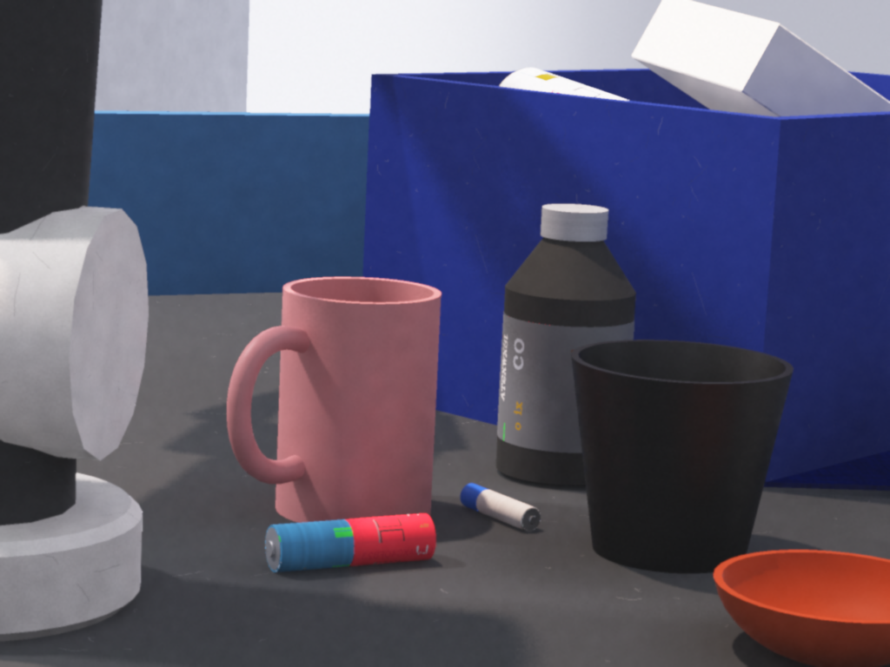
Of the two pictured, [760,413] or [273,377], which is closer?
[760,413]

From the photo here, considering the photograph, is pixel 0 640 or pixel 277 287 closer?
pixel 0 640

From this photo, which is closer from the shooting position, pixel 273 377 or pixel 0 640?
pixel 0 640

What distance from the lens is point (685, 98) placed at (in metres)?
1.323

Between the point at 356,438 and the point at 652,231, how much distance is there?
20.8cm

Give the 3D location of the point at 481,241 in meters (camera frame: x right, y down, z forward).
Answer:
(0.018, -0.047, 1.098)

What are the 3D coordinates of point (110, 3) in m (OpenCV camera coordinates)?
(-0.851, -0.840, 5.539)

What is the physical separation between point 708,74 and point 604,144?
4.60 inches

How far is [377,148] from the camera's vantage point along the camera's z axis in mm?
1143

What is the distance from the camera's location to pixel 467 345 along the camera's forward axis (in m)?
1.112

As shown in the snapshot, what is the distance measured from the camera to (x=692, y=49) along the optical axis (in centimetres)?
114.8

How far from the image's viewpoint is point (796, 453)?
1.018 meters

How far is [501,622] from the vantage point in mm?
788

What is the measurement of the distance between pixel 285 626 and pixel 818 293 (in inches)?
13.91

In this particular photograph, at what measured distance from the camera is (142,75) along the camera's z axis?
571.8cm

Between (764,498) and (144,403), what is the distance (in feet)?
1.078

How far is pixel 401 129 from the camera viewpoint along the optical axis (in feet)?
3.706
